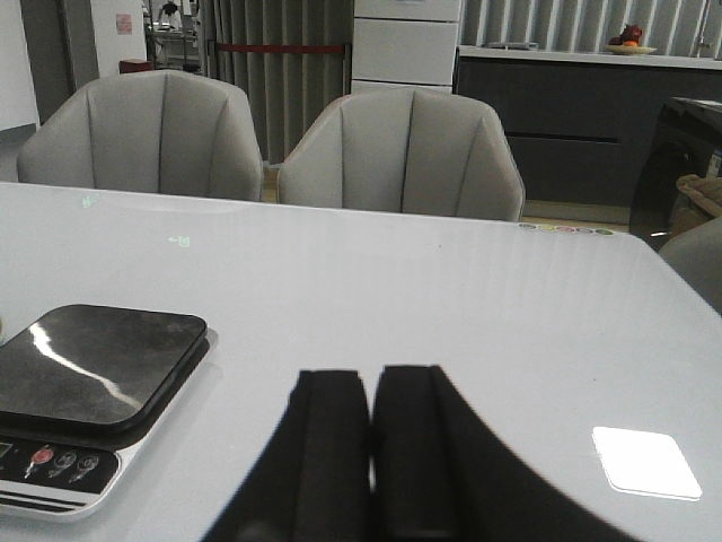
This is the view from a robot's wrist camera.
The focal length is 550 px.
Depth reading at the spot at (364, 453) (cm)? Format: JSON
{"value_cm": 8.1}
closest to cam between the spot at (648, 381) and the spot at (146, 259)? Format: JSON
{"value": "spot at (648, 381)"}
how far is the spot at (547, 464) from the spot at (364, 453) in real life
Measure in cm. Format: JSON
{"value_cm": 34.5}
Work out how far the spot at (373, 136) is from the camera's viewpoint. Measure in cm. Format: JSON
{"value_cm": 115.9}
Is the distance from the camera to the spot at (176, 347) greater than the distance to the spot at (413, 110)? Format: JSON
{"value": false}
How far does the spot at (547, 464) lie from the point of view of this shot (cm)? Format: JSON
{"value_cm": 38.2}
